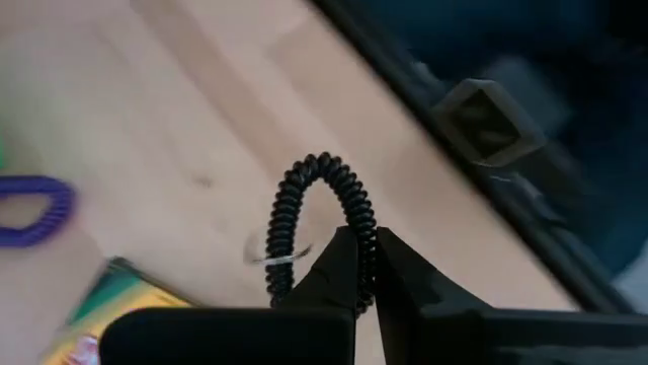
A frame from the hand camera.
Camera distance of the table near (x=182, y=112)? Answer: It's 0.202 m away.
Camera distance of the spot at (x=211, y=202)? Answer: It's 0.190 m away.
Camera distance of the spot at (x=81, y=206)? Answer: It's 0.181 m away.
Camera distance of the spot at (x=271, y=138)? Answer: It's 0.205 m away.
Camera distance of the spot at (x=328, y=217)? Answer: It's 0.196 m away.
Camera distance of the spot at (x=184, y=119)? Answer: It's 0.201 m away.
